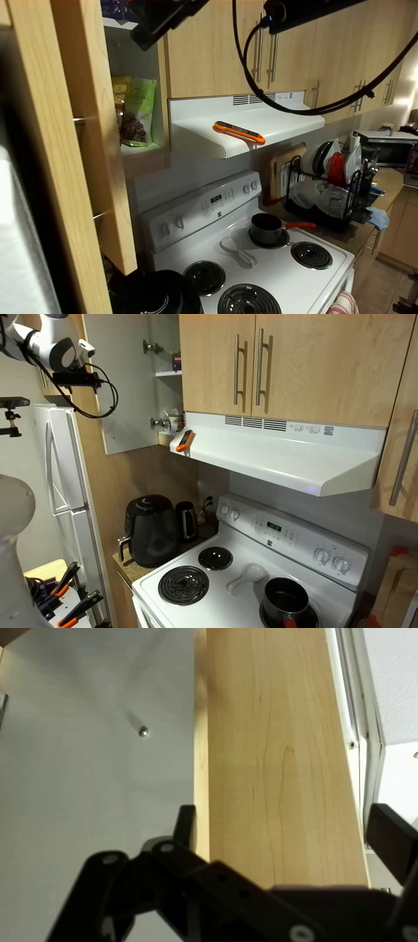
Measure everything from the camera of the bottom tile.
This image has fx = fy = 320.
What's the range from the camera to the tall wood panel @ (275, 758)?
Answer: 24.5 cm
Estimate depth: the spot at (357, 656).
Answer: 29.0 cm
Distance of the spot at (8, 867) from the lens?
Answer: 28.2 cm
